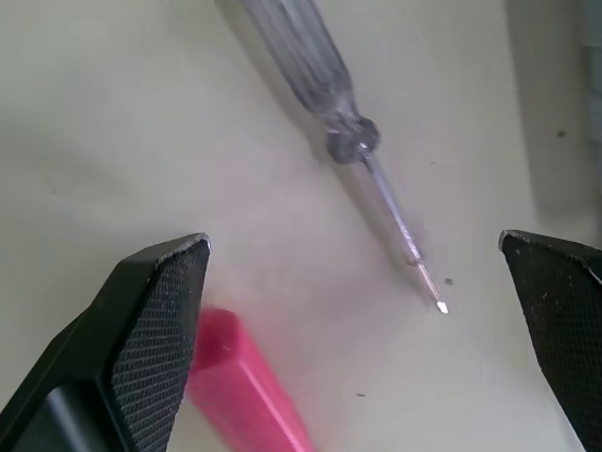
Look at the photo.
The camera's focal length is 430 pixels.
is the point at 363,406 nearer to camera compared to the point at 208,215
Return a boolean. False
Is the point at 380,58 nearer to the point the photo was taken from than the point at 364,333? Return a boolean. True
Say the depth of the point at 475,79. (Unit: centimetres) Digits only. 10.0
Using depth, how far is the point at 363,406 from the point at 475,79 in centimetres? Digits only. 10.8
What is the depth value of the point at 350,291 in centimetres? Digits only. 12.3
